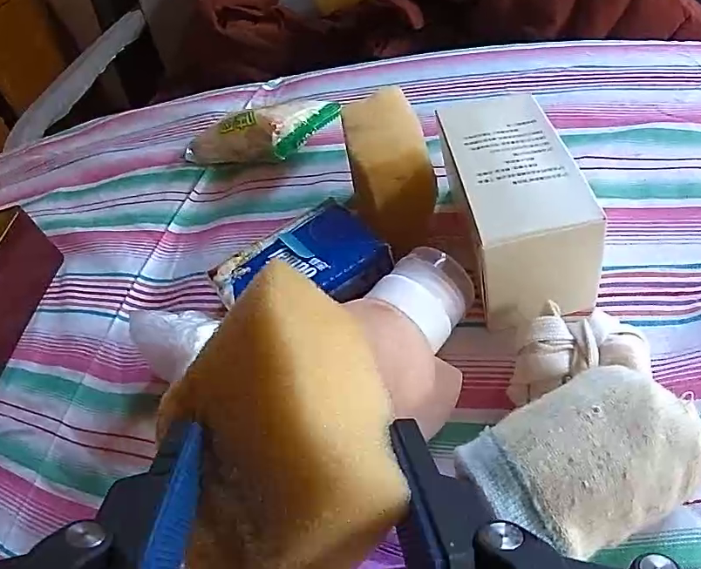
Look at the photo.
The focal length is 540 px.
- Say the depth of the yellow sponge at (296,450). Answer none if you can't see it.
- 9.2 cm
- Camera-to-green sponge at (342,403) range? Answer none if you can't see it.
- none
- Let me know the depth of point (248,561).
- 9.4 cm
